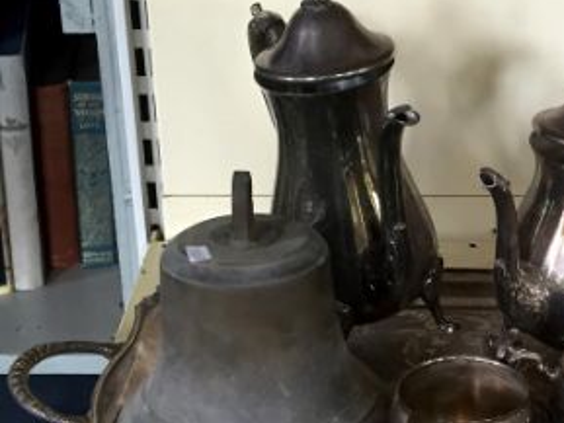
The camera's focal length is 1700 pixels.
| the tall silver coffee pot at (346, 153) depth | 1232 millimetres |
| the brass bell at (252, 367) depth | 1144 millimetres |
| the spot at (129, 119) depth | 1457 millimetres |
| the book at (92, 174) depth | 1534 millimetres |
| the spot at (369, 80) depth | 1214 millimetres |
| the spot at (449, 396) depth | 1207 millimetres |
